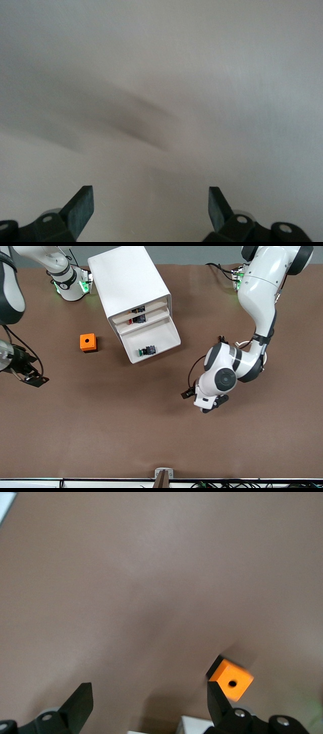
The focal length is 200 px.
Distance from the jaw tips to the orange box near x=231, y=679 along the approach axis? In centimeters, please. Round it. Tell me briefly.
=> 28cm from the fingertips.
